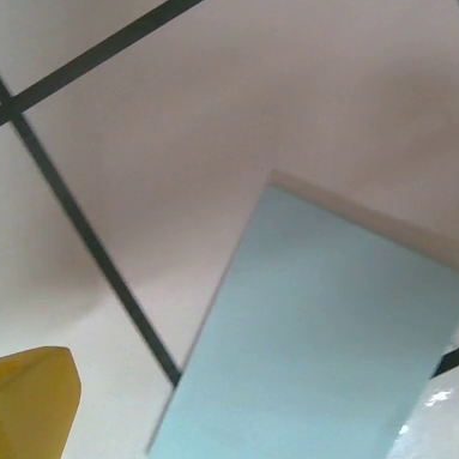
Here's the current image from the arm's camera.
[request] How far should the end effector advance along its axis to be level with the pale-blue square?
[reply] 15 mm
[request] How far left or right of the fingertips is the pale-blue square?
[reply] 2 mm to the right
